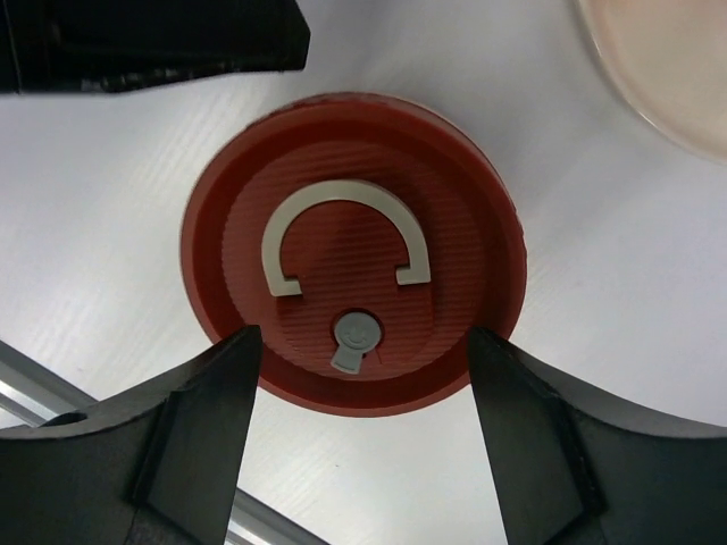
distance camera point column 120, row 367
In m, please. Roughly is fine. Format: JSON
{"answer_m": 0.25}
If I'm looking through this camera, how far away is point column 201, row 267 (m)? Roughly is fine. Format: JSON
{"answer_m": 0.15}
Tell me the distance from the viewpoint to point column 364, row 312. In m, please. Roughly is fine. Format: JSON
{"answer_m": 0.15}
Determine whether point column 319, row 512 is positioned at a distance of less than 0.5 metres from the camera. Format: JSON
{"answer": true}
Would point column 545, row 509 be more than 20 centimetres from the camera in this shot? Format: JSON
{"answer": false}
